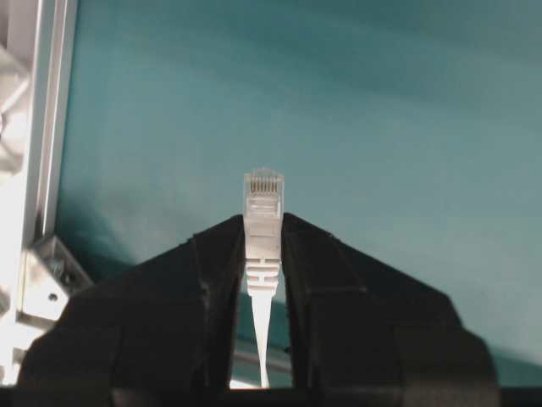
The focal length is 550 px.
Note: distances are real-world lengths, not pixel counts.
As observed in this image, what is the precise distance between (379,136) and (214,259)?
4.93 inches

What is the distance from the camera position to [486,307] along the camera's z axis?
226 millimetres

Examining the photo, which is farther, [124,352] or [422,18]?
[422,18]

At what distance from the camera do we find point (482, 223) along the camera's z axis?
21.7 centimetres

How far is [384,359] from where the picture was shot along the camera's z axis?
73mm

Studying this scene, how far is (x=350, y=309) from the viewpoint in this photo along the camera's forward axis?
85 millimetres

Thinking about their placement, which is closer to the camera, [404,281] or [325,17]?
[404,281]

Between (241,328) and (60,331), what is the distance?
0.555ft

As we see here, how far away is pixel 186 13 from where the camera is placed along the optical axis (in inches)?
8.21

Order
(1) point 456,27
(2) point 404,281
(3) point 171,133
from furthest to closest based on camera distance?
(3) point 171,133
(1) point 456,27
(2) point 404,281

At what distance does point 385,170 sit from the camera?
216 mm

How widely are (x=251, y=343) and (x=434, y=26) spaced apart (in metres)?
0.148

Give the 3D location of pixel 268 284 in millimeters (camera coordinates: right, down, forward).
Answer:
(0, 22, 163)

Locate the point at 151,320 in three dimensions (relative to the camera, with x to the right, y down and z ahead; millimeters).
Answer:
(-17, 16, 80)

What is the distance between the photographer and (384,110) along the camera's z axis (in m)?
0.211

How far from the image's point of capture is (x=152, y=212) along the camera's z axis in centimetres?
23.1

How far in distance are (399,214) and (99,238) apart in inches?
4.99

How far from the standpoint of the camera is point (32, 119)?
0.191 metres

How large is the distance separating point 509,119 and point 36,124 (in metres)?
0.173

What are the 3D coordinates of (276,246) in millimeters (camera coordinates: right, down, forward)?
(3, 10, 156)

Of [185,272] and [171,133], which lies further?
[171,133]

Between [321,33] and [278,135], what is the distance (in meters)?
0.041

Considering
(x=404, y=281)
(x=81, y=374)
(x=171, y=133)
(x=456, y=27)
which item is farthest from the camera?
(x=171, y=133)
